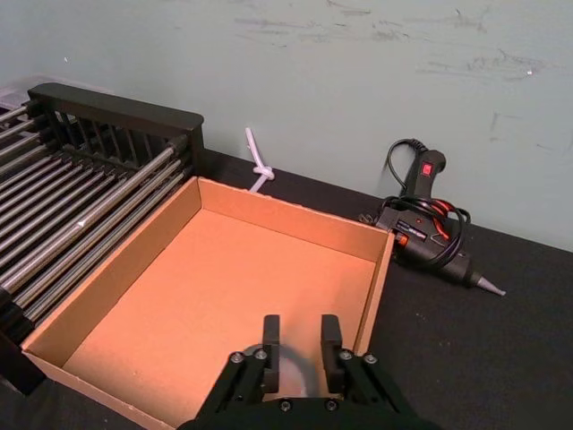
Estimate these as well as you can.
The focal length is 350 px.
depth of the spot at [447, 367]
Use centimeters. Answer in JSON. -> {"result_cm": 25.8}
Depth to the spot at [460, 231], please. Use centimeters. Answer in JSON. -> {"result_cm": 31.4}
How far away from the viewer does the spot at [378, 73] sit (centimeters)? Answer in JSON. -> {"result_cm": 33.0}
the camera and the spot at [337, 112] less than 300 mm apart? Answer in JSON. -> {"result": false}
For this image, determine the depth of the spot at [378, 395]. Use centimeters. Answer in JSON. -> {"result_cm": 13.7}
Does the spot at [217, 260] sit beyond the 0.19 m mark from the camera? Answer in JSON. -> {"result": true}
